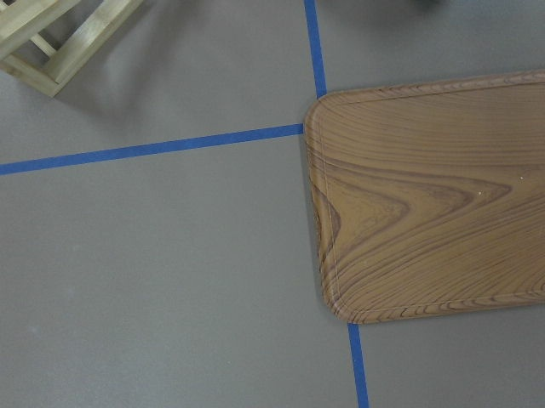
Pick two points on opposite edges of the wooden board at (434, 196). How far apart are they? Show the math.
Real size ≈ 21.2 cm
Edge pixels: (423, 85), (447, 313)
Size in pixels = √((447 − 423)² + (313 − 85)²) = 229 px
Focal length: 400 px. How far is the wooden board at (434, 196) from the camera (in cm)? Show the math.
Distance from the camera = focal length × real size / size in pixels = 400 × 21.2 / 229 = 37.0 cm
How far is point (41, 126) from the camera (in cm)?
37.9
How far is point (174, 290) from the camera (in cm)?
37.7
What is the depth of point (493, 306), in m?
0.366
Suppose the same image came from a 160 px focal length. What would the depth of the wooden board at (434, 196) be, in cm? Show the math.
Distance from the camera = focal length × real size / size in pixels = 160 × 21.2 / 229 = 14.8 cm
